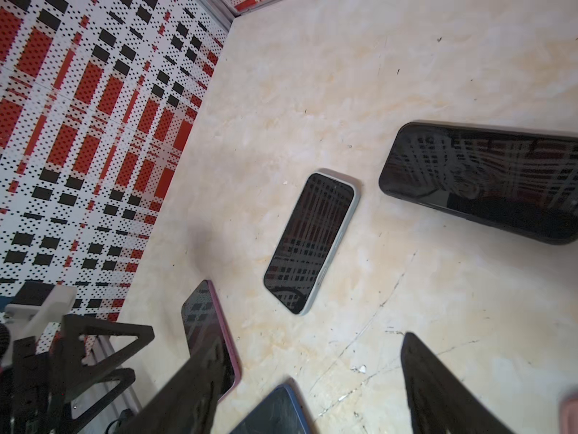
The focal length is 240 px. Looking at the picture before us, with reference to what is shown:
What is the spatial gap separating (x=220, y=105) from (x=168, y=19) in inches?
8.61

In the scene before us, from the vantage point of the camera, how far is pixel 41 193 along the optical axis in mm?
462

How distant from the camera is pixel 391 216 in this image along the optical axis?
0.236 m

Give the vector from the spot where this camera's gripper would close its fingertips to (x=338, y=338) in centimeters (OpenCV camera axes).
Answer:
(4.4, 6.5, 14.6)

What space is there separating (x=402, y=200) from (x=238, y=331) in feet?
0.832

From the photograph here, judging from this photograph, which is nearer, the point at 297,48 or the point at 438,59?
the point at 438,59

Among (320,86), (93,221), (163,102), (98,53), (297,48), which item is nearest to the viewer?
(320,86)

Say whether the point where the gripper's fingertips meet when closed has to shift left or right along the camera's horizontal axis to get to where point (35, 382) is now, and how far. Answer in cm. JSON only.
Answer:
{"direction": "left", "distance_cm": 21.6}

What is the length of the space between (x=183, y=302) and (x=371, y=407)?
1.043 feet

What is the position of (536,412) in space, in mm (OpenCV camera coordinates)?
(162, 120, 148)

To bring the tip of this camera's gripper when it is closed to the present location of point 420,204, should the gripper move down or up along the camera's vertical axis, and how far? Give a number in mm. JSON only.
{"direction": "up", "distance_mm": 60}

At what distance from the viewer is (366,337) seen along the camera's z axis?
0.225 metres

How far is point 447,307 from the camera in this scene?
0.626 ft

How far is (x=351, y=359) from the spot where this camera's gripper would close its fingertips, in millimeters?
164

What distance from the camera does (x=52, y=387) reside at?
21.3cm

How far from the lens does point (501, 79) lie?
202mm

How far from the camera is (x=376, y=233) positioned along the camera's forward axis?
241mm

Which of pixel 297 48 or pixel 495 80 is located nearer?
pixel 495 80

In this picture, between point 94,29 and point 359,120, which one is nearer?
point 359,120

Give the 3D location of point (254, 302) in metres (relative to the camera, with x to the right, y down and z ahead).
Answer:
(-0.042, 0.103, 0.320)

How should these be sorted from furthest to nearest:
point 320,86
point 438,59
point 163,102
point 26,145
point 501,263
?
point 163,102, point 26,145, point 320,86, point 438,59, point 501,263

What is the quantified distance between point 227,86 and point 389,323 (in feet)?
1.608

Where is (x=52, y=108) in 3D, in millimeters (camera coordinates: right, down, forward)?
(-400, -173, 445)

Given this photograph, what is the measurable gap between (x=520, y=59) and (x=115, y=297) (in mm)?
770

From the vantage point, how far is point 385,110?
0.267m

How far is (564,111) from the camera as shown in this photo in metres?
0.170

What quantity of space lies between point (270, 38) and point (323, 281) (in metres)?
0.421
